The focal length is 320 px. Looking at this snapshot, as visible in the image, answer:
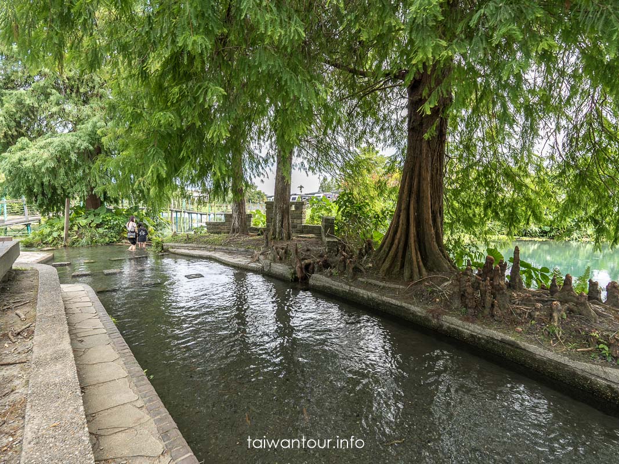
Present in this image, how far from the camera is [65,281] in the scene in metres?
7.39

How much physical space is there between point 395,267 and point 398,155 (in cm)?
341

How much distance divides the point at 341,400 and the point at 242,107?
352 centimetres

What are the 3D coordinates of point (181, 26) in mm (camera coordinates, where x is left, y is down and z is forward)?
(1135, -1823, 2853)

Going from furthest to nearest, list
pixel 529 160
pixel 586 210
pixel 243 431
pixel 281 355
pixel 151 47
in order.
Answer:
pixel 529 160
pixel 586 210
pixel 281 355
pixel 151 47
pixel 243 431

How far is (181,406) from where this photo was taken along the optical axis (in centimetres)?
303

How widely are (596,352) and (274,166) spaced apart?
11.3 m

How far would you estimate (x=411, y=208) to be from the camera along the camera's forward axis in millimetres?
6106

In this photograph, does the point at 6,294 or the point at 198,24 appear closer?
the point at 198,24

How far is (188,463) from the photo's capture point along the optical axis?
190 cm

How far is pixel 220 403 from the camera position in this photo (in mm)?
3100

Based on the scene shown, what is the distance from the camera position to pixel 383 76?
17.3 feet

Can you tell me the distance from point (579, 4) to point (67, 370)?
15.7 feet

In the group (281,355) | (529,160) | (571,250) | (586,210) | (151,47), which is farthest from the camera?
(571,250)

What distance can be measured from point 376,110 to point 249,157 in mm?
4064

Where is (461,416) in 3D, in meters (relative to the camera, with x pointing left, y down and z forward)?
(-1.41, 1.71, 3.00)

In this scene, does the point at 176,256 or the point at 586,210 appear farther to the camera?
the point at 176,256

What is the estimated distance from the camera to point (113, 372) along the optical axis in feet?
9.37

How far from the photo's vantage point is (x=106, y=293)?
6525 mm

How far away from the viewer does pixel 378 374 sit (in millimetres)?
3685

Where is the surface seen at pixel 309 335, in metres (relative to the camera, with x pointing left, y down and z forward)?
(0.00, 1.51, 4.69)

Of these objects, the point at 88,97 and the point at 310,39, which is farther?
the point at 88,97

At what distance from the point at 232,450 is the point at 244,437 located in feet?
0.55
